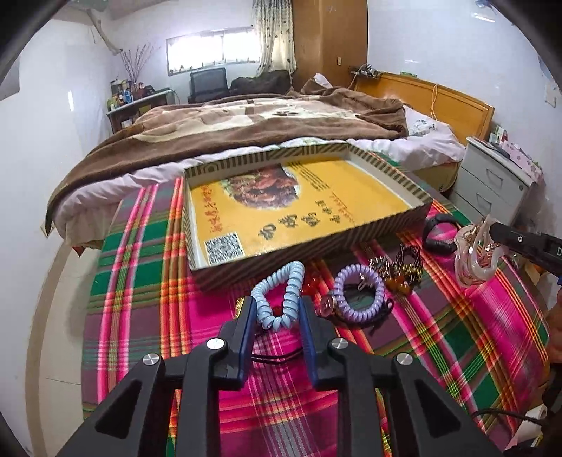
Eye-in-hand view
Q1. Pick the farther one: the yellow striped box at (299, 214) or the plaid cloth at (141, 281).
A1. The yellow striped box

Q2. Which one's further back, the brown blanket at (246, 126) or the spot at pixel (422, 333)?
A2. The brown blanket at (246, 126)

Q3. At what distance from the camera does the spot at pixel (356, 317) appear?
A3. 6.4 in

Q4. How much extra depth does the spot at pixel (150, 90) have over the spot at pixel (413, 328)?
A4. 58.5 in

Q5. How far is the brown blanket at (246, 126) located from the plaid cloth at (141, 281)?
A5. 28.7 in

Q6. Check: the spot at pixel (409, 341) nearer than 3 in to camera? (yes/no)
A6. No

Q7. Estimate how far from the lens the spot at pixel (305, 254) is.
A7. 8.1 in

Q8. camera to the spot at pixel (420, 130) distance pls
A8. 33.4 in

